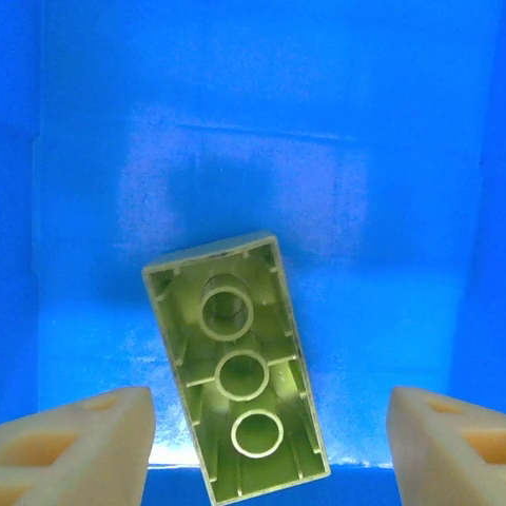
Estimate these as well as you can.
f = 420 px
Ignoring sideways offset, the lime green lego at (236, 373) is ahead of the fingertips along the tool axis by 1.0 centimetres.
